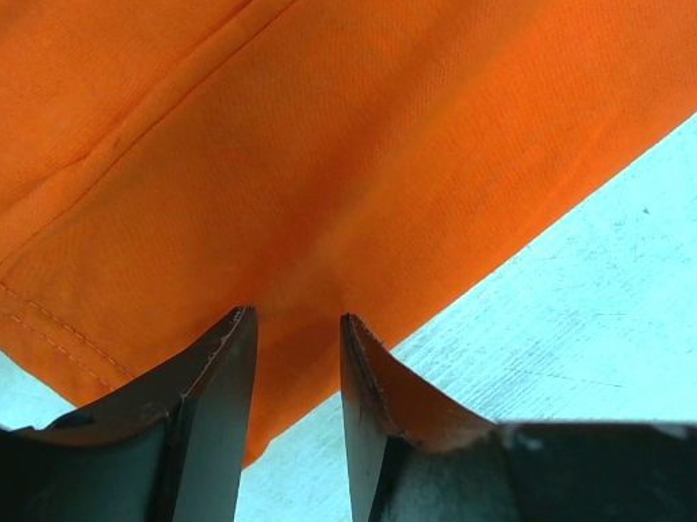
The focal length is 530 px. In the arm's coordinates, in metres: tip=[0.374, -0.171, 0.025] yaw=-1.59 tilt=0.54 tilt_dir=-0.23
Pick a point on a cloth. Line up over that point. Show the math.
Cloth: pixel (152, 131)
Going straight down, the gripper lands at: (294, 312)
Gap right in the image ~ -0.035 m
Gap up in the image ~ 0.053 m
Image right, in the arm's axes = (cos(yaw), sin(yaw)) = (cos(-1.59), sin(-1.59)) = (-0.019, -1.000)
Image up, in the arm's axes = (-sin(yaw), cos(yaw)) = (1.000, -0.019)
Move = gap right * image right + gap up * image up = -0.035 * (-0.019, -1.000) + 0.053 * (1.000, -0.019) = (0.054, 0.034) m
Target = tip + move = (0.374, -0.171) + (0.054, 0.034) = (0.428, -0.137) m
Distance to move = sqrt(0.054**2 + 0.034**2) = 0.064 m
Lined up before moving (within 0.02 m)? 0.064 >= 0.02, so no
